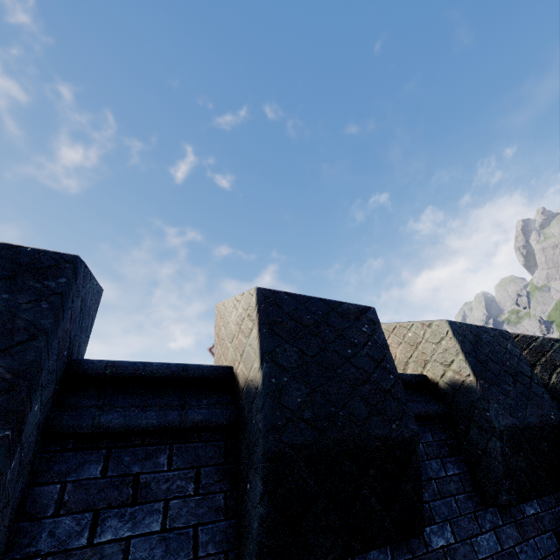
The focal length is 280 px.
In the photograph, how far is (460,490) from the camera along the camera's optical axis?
107 inches

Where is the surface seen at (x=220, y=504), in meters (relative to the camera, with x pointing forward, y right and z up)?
(1.84, -0.39, -1.47)

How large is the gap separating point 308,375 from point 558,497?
3771mm

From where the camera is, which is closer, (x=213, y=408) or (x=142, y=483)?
(x=142, y=483)

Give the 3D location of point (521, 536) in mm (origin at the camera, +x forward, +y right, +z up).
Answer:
(2746, 2364, -2519)

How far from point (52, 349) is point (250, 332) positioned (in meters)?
1.21

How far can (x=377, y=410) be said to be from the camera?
2170 mm

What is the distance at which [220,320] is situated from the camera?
10.2 ft

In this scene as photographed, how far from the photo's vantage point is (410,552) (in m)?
2.20

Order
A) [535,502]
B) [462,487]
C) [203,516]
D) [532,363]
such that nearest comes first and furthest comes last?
[203,516] → [462,487] → [535,502] → [532,363]

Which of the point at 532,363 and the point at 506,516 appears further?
the point at 532,363

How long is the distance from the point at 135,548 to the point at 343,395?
153 cm

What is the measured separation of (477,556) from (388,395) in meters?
1.67

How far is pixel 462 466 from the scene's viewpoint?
290 centimetres

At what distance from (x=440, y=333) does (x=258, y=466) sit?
2752 millimetres

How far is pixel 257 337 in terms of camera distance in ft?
6.87

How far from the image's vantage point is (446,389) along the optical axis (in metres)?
3.23

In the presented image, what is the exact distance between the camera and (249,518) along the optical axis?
5.51ft

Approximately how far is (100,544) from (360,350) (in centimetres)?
208

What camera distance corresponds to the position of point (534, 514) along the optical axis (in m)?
2.97

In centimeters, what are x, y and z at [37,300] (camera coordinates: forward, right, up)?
(156, -135, -11)

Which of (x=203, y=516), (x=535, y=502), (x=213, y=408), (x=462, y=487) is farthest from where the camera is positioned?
(x=535, y=502)

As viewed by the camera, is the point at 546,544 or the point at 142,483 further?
the point at 546,544
